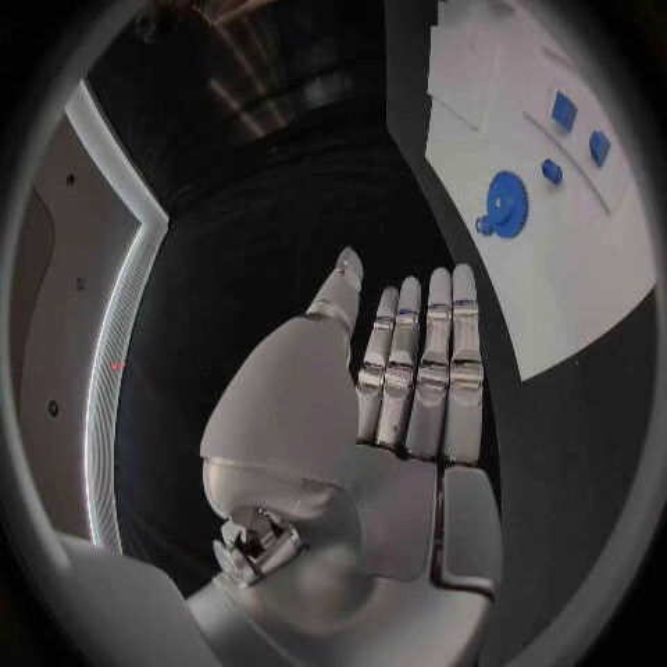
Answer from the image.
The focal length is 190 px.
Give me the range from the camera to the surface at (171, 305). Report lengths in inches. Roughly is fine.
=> Roughly 37 inches
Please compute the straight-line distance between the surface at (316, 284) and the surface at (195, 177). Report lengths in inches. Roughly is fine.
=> Roughly 56 inches
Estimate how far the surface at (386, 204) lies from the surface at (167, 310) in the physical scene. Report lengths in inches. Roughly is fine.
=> Roughly 54 inches
